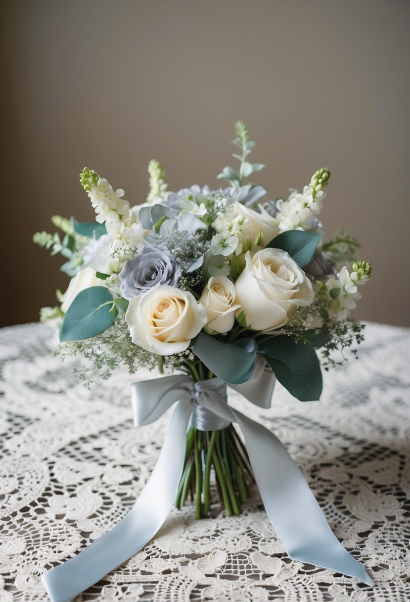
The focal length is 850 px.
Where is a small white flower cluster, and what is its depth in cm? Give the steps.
Pixel: (115, 228)
Opposite edges: (106, 179), (114, 290)
Size in pixels = sqrt((114 - 106)^2 + (290 - 179)^2) = 111 px
True size ≈ 9.2 cm
Depth = focal length * true size / size in pixels = 850 * 9.2 / 111 = 70.5 cm
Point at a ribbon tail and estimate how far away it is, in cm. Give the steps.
Pixel: (294, 504)
Opposite edges: (230, 407), (368, 584)
Size in pixels = sqrt((368 - 230)^2 + (584 - 407)^2) = 224 px
True size ≈ 19.5 cm
Depth = focal length * true size / size in pixels = 850 * 19.5 / 224 = 74.0 cm
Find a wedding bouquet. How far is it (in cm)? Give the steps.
Pixel: (208, 293)
Opposite edges: (33, 239), (361, 338)
Size in pixels = sqrt((361 - 33)^2 + (338 - 239)^2) = 343 px
True size ≈ 28.8 cm
Depth = focal length * true size / size in pixels = 850 * 28.8 / 343 = 71.4 cm
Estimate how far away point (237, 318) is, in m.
0.684
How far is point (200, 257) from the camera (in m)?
0.694
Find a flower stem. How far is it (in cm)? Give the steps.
Pixel: (198, 476)
Opposite edges: (197, 518), (198, 431)
Size in pixels = sqrt((198 - 197)^2 + (518 - 431)^2) = 87 px
True size ≈ 8.0 cm
Depth = focal length * true size / size in pixels = 850 * 8.0 / 87 = 78.2 cm
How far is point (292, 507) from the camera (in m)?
0.736
